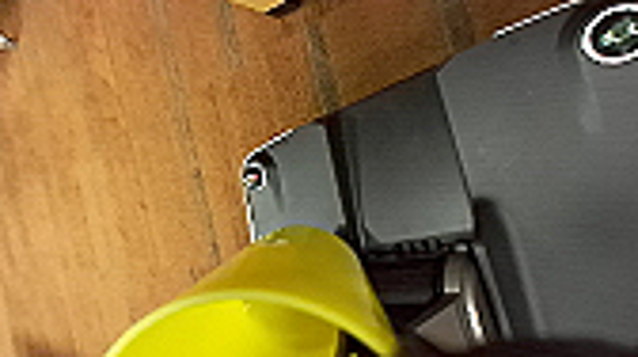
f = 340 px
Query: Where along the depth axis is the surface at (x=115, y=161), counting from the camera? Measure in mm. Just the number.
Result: 1583
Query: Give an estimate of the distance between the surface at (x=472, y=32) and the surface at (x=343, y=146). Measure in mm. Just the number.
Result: 342
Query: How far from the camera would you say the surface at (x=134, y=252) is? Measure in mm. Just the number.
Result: 1582
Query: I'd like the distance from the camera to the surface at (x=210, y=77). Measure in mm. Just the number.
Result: 1107
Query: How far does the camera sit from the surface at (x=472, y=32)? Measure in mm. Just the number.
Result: 649
